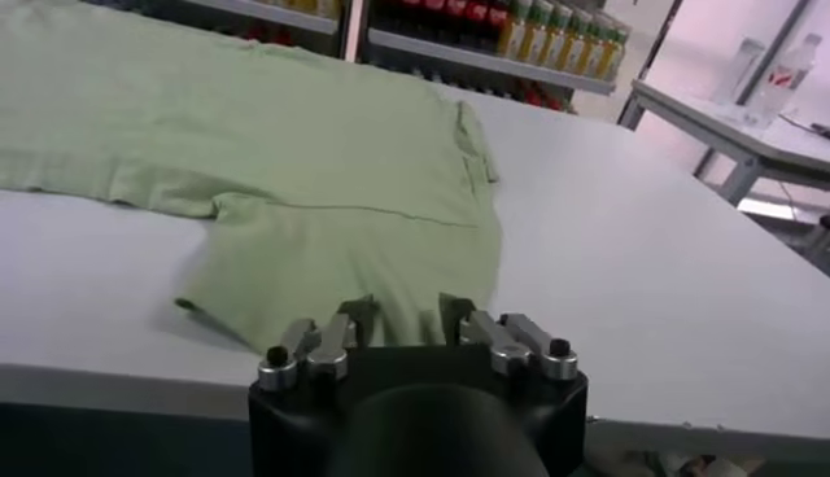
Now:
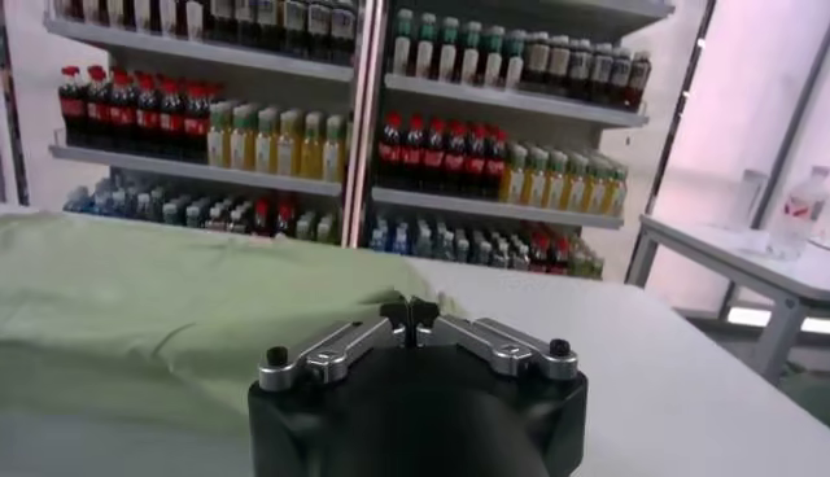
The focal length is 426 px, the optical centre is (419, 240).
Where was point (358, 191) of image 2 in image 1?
[355, 30]
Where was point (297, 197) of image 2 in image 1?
[288, 32]
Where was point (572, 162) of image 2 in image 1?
[575, 18]
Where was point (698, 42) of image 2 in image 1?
out of view
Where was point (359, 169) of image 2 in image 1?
[357, 5]
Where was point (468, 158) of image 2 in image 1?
[471, 4]
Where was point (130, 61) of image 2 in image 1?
out of view
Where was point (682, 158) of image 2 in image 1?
[683, 31]
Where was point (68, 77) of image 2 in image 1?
out of view
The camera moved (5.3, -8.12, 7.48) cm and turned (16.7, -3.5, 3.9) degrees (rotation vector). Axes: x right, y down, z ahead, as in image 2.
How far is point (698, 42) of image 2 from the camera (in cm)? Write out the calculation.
Same point in image 1: out of view, so can't triangulate
Depth by eye ≈ 123.9 cm
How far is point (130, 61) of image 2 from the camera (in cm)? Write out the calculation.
Same point in image 1: out of view, so can't triangulate
Depth by eye ≈ 148.2 cm
